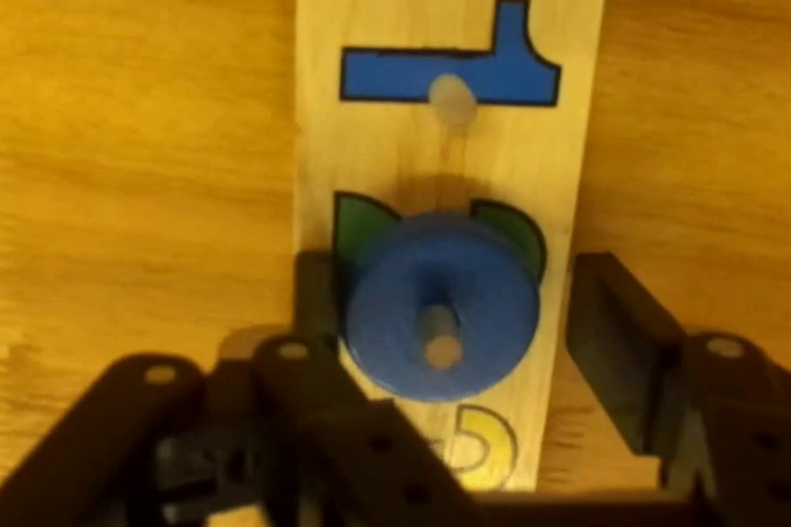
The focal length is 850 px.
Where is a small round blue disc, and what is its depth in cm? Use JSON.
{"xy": [441, 266], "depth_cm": 15.3}
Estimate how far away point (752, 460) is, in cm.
9.3
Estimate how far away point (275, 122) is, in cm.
17.1
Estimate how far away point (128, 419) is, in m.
0.10
